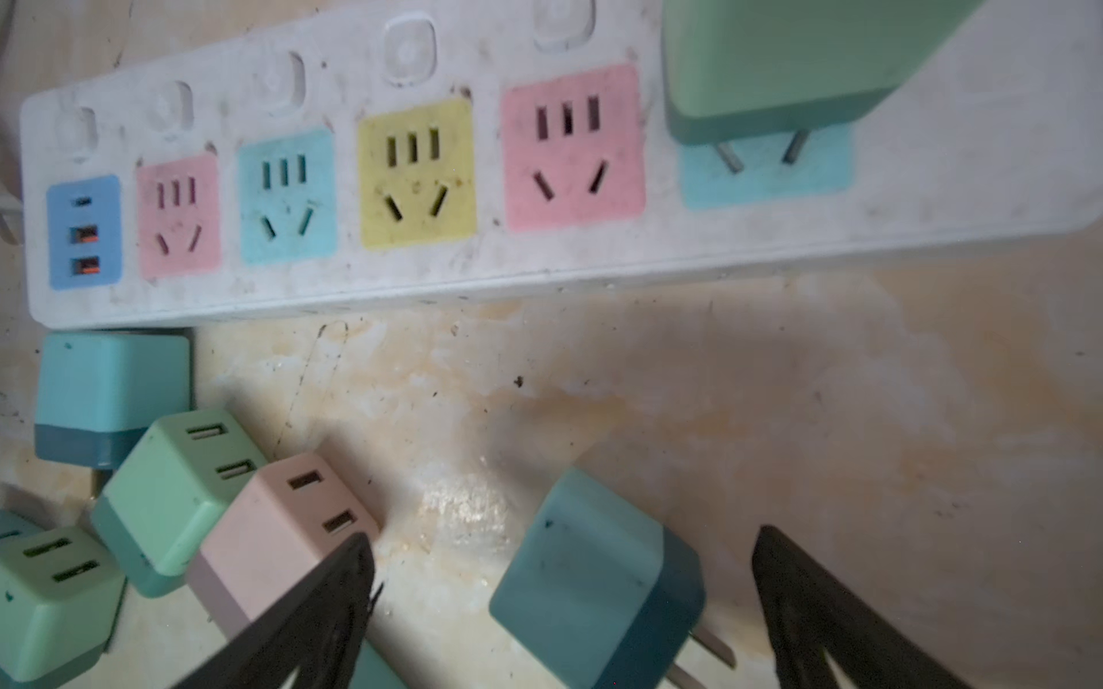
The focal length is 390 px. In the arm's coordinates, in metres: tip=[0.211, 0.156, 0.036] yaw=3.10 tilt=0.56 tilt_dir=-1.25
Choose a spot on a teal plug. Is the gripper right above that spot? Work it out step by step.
Teal plug: pixel (599, 596)
Spot straight below the gripper: (563, 546)
Offset right in the picture ≈ 0.009 m
Offset up in the picture ≈ -0.012 m
Picture right, in the arm's axes = (cos(yaw), sin(yaw)) = (cos(3.10), sin(3.10)) = (-0.999, 0.042)
Picture up, in the arm's axes = (-sin(yaw), cos(yaw)) = (-0.042, -0.999)
Move = offset right × picture right + offset up × picture up = 0.009 × (-0.999, 0.042) + (-0.012) × (-0.042, -0.999) = (-0.008, 0.012) m
New position = tip + move = (0.211, 0.156) + (-0.008, 0.012) = (0.203, 0.168) m
Length of the move = √((-0.008)² + 0.012²) = 0.014 m
Lined up (within 0.02 m)? 0.014 < 0.02, so yes
